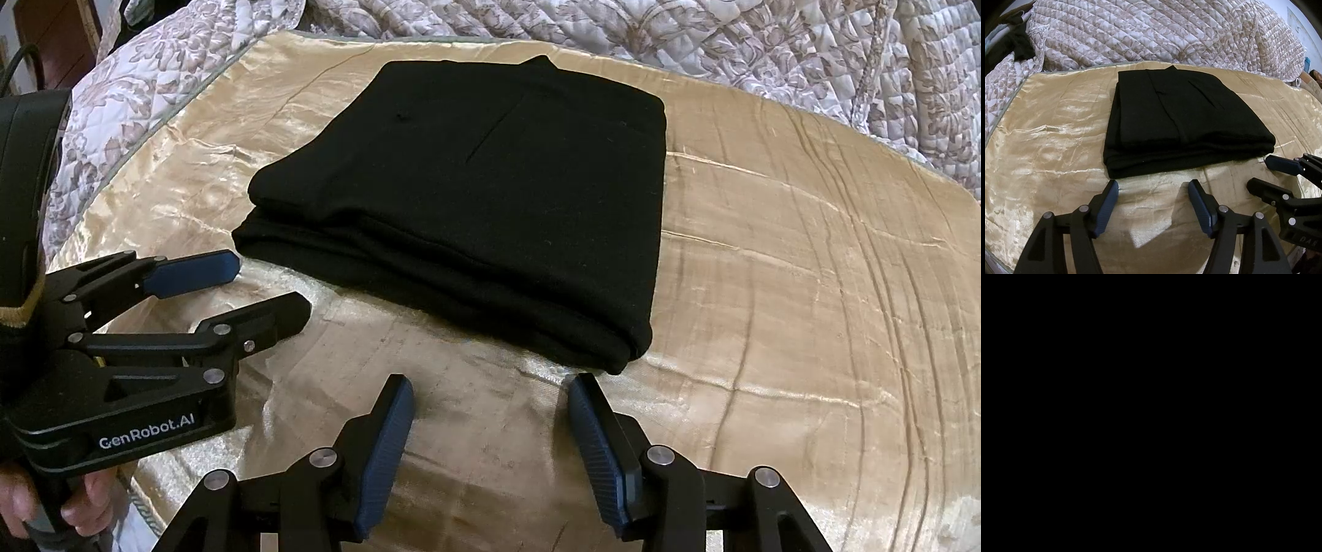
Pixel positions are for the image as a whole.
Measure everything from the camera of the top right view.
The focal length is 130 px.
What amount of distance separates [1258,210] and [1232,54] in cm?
53.1

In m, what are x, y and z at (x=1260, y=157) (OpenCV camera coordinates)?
(0.134, 0.023, 0.127)

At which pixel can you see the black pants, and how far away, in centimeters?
[1176, 119], 12.8 centimeters

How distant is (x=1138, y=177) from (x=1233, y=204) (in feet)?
0.31

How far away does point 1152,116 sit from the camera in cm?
13.3

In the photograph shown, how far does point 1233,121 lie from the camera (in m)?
0.13

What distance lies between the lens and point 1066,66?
0.32 meters

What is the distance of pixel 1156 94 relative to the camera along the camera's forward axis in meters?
0.16

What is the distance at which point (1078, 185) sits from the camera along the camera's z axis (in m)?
0.11

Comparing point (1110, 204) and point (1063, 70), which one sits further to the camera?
point (1063, 70)

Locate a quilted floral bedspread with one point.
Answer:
[1154,30]

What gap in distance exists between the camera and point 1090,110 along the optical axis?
20.4cm

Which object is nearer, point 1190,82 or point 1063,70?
point 1190,82

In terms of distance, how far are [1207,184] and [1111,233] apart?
0.10 m

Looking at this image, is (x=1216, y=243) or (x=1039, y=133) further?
(x=1039, y=133)

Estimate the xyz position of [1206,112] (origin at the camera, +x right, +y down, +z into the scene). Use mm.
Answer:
(59, -28, 139)

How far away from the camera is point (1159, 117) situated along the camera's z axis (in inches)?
5.17

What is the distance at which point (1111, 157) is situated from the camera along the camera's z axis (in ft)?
0.40

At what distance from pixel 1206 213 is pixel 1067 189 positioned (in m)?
0.13

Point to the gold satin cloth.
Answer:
(1046,138)
